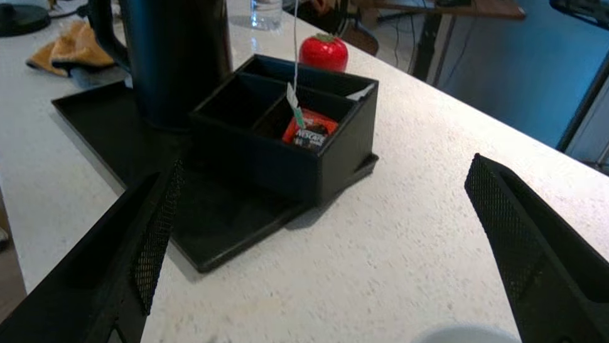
[request] farther from camera: the kettle at (175, 38) or point (568, 234)?
[reply] kettle at (175, 38)
[request] please estimate depth for point (326, 116)
Answer in cm. Digits only.
[reply] 42.3
[request] Distance of point (603, 319) from the lens? Answer in cm. Digits only.
[reply] 7.1
